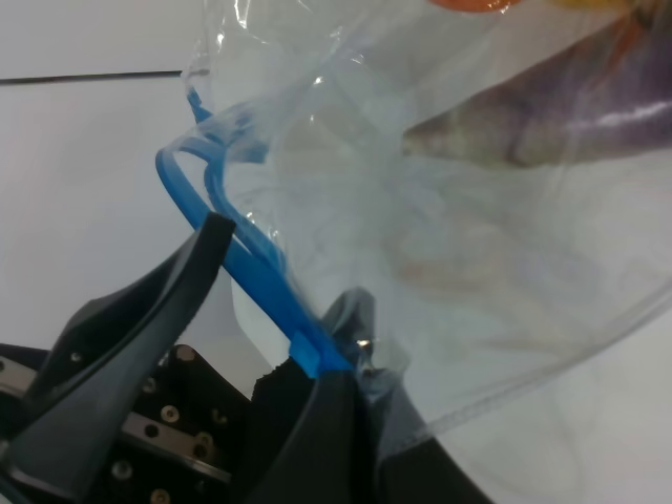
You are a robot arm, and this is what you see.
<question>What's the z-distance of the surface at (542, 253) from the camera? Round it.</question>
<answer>0.30 m</answer>
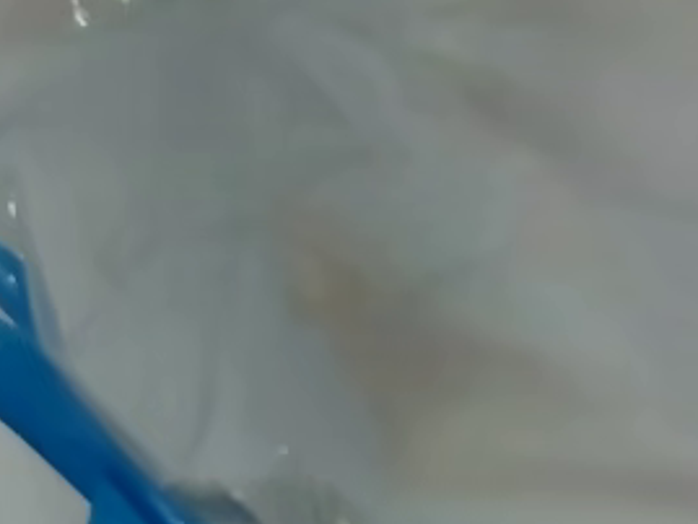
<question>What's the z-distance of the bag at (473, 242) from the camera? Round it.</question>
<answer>0.32 m</answer>
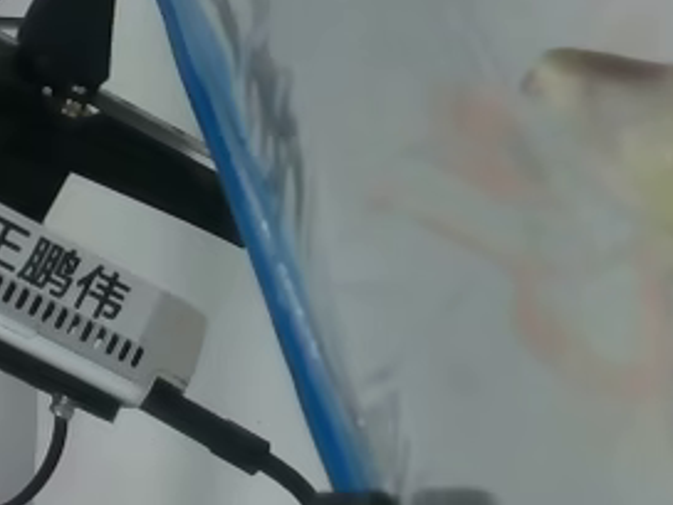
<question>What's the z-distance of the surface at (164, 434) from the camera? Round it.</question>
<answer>0.77 m</answer>
